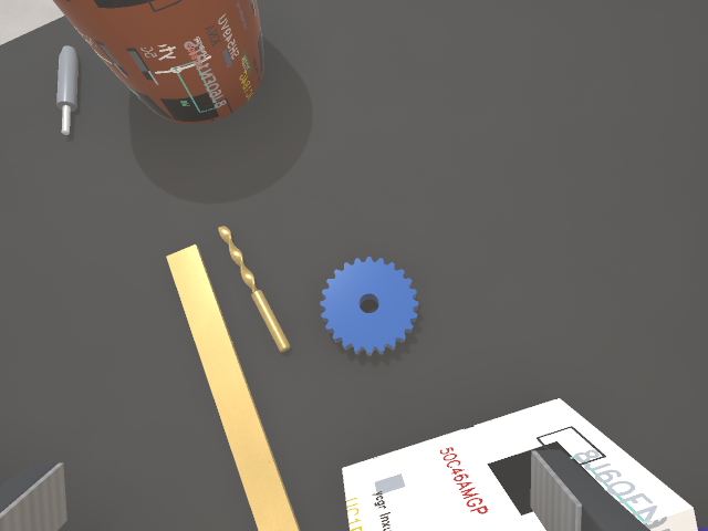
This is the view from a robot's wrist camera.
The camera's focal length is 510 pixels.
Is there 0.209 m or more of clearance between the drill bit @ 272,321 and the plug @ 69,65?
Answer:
no
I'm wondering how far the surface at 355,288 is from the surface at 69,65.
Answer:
0.216 m
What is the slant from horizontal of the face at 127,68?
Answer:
87°
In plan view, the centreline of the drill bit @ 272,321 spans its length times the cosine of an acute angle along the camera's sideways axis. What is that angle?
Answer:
61°
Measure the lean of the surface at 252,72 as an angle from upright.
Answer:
7°
